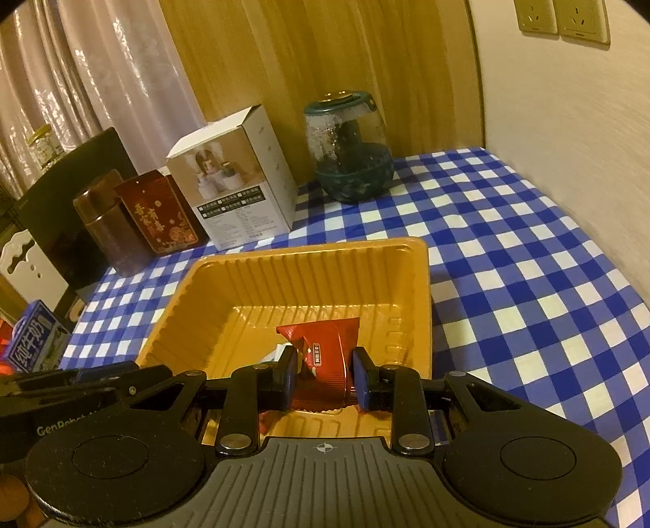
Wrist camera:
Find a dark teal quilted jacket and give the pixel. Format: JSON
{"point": null}
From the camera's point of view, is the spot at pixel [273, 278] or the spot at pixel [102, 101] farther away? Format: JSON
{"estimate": "spot at pixel [102, 101]"}
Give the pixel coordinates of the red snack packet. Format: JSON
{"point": [325, 345]}
